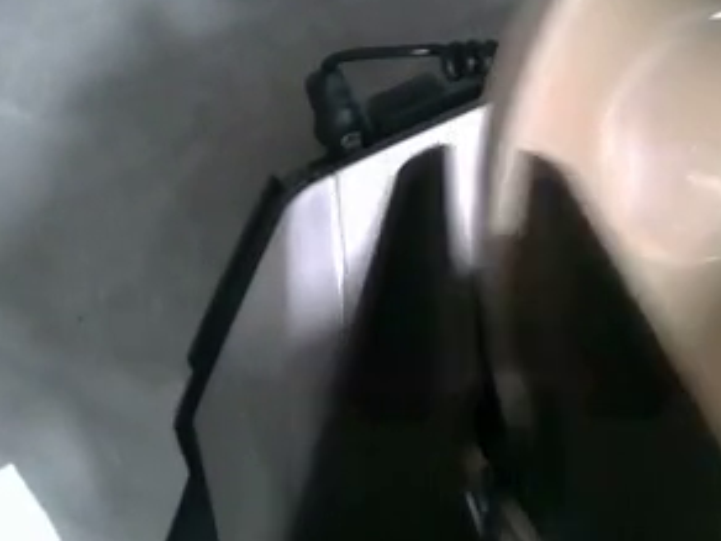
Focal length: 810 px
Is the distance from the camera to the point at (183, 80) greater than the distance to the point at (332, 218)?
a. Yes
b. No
a.
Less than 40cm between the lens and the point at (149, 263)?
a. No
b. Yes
a.
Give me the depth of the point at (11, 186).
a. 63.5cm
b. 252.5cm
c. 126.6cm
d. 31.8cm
a.
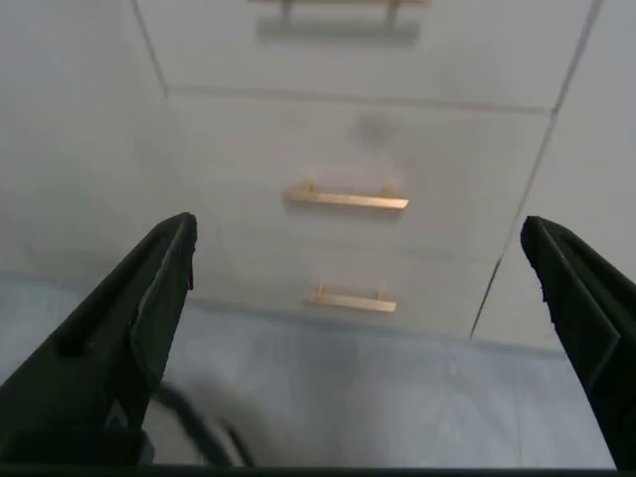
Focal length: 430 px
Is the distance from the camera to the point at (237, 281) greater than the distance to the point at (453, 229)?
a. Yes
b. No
a.
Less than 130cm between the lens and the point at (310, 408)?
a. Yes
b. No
a.
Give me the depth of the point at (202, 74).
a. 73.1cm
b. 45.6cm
b.
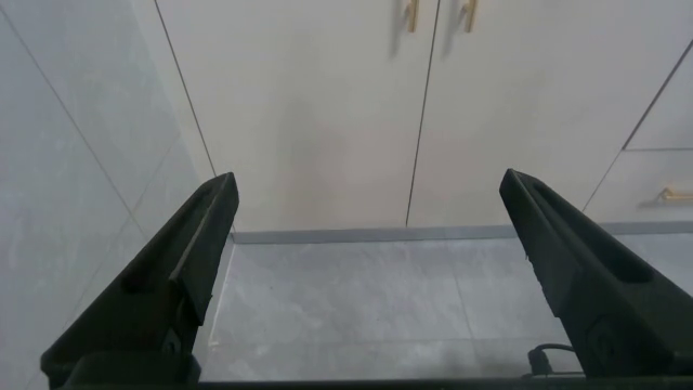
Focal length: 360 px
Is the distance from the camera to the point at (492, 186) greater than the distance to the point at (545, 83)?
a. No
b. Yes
b.
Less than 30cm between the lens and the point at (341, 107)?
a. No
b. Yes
a.
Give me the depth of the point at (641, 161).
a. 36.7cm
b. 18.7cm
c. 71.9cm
c.
